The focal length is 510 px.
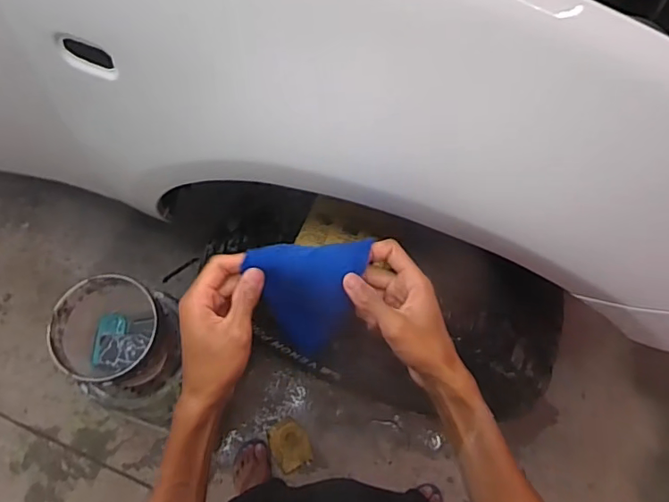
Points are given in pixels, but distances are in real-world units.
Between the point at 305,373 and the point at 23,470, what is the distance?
34.65 inches

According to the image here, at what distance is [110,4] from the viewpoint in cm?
59.2

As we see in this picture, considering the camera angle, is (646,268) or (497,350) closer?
(646,268)

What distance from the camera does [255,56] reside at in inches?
23.81

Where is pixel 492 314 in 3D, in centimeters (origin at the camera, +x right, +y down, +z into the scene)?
(26.5, 10.7, 86.8)

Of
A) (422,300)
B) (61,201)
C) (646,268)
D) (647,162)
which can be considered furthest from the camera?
(61,201)

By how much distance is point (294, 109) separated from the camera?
0.63 m

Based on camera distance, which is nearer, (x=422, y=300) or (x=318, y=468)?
(x=422, y=300)

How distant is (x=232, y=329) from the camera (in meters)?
0.44

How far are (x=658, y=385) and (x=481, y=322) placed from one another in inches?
52.09

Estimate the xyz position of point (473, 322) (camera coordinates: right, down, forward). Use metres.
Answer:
(0.234, 0.121, 0.869)

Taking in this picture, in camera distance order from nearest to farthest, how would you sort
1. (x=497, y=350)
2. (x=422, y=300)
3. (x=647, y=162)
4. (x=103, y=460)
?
(x=422, y=300), (x=647, y=162), (x=497, y=350), (x=103, y=460)

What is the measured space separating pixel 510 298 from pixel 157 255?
1190 mm

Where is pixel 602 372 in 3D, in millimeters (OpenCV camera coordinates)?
(855, 389, 1659)

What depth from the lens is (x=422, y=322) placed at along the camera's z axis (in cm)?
45.5

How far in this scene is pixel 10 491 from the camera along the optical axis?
1478 millimetres

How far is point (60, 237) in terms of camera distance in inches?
70.21

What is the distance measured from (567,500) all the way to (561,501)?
2.1 centimetres

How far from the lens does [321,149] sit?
641 mm

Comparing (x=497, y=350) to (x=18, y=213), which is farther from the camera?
(x=18, y=213)

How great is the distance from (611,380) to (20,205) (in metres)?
2.11

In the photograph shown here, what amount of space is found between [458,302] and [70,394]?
4.348 feet

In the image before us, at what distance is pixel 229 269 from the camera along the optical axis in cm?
47.1
